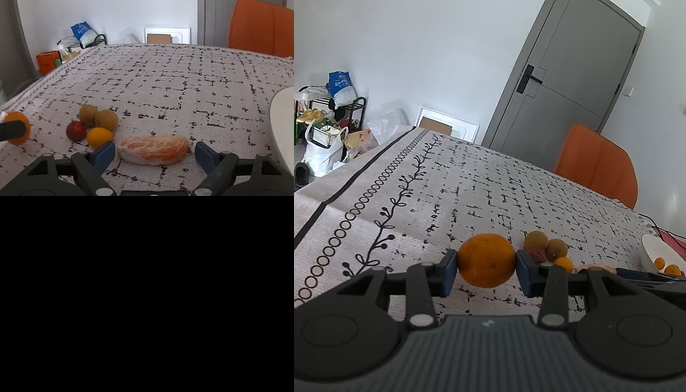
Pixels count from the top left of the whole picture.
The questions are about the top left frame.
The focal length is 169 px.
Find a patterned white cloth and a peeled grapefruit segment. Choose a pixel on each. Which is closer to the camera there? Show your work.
Patterned white cloth: pixel (172, 81), depth: about 26.5 cm
Peeled grapefruit segment: pixel (154, 150), depth: about 14.3 cm
Compare the depths: 14.3 < 26.5
Closer to the camera: peeled grapefruit segment
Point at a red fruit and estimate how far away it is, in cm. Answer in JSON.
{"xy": [75, 131], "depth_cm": 17.6}
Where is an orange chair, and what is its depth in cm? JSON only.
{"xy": [271, 29], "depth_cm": 53.3}
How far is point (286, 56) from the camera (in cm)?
54.1
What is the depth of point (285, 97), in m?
0.165
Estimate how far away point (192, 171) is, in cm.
14.4
